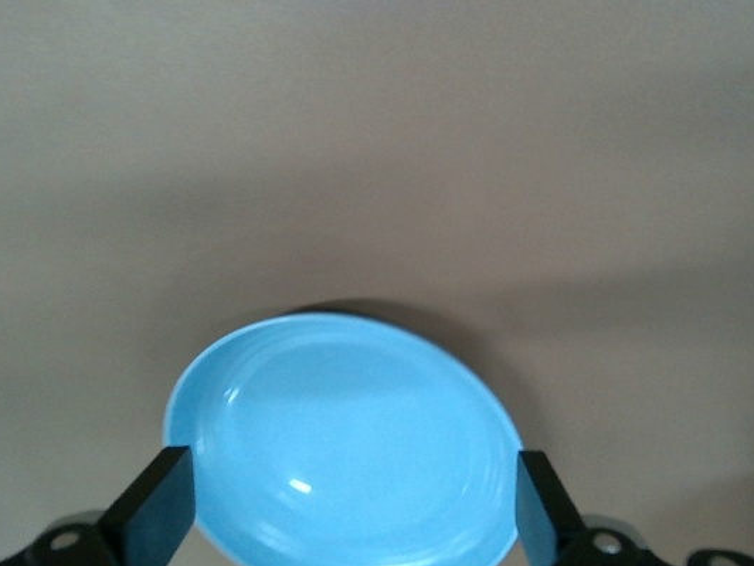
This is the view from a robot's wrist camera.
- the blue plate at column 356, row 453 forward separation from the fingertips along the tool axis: 140mm
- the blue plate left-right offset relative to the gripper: 10mm to the left
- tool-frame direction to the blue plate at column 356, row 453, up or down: down
